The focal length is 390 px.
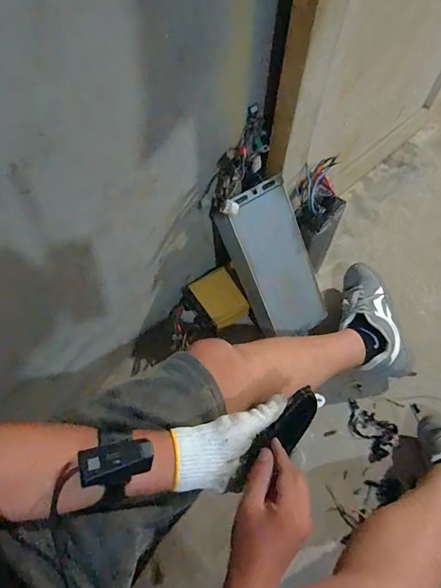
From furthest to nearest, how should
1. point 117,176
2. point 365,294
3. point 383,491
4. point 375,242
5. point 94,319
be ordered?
point 375,242
point 365,294
point 383,491
point 94,319
point 117,176

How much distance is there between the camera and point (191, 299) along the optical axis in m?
0.878

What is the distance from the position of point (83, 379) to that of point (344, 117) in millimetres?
755

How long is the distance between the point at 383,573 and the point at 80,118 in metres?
0.640

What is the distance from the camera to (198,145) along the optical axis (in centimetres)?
61.0

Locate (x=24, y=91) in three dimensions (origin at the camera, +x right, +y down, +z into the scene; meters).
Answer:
(-0.175, -0.180, 0.345)

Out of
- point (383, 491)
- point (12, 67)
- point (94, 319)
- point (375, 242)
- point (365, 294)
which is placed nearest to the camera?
point (12, 67)

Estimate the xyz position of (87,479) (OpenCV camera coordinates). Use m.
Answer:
(-0.126, 0.175, 0.366)

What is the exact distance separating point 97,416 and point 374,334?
0.567 meters

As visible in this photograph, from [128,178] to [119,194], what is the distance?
2.6 cm

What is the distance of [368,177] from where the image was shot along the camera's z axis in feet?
3.752

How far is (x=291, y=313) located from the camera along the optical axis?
0.830 meters

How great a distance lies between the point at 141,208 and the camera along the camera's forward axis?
58.8 cm

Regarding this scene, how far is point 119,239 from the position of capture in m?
0.587

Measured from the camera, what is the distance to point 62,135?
1.341 feet

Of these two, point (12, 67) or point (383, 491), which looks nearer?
point (12, 67)

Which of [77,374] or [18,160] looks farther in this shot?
[77,374]

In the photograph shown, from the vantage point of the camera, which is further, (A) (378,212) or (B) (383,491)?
(A) (378,212)

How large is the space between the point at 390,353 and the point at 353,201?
1.631ft

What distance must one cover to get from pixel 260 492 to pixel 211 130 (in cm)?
51.6

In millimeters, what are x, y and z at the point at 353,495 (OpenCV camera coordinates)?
(254, 385, 743)

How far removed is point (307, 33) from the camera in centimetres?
55.7

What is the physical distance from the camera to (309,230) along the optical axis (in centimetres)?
77.4
